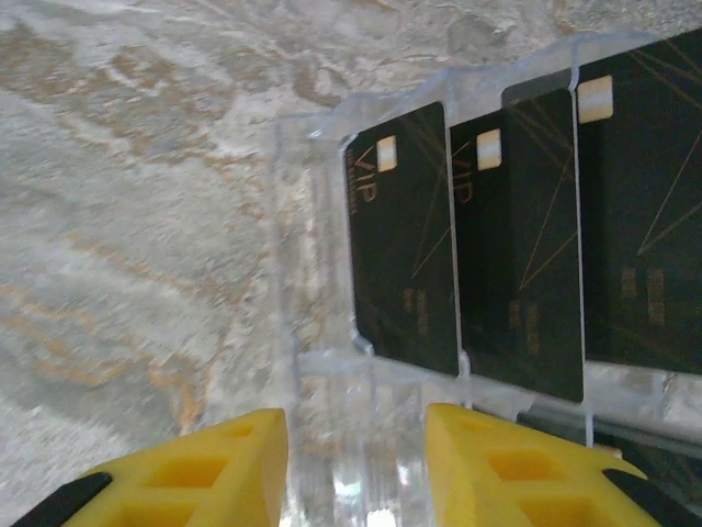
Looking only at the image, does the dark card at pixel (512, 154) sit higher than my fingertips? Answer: yes
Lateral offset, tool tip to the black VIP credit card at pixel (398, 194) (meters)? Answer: 0.015 meters to the right
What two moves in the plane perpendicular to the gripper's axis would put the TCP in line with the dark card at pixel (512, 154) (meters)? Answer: 0.047 meters to the right, 0.047 meters up
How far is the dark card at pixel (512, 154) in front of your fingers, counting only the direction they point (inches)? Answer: ~2.3 inches
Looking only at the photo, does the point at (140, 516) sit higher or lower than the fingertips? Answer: lower
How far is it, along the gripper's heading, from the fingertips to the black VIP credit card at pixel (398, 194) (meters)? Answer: ~0.072 meters
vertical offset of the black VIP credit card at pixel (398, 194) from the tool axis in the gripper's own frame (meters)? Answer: 0.031 meters up
